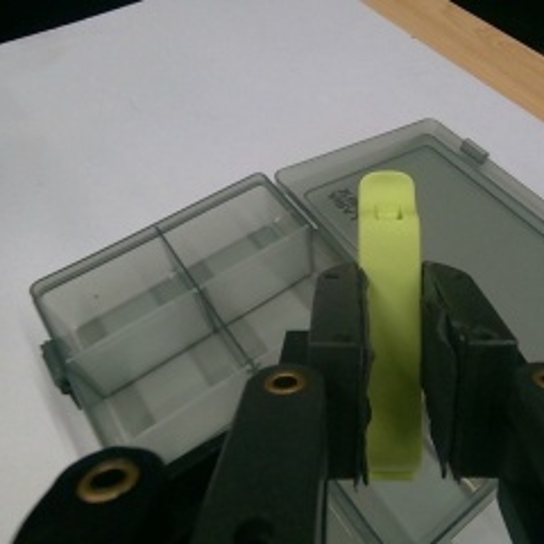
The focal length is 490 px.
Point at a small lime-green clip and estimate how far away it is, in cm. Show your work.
Pixel: (388, 221)
Endpoints: (388, 173), (392, 479)
Size in the image = sqrt((392 - 388)**2 + (479 - 173)**2) = 306 px
Real size ~ 5.6 cm
Distance = focal length * real size / size in the image = 490 * 5.6 / 306 = 9.0 cm
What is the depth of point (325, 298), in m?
0.082
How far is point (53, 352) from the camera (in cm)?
21.3
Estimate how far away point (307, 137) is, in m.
0.356
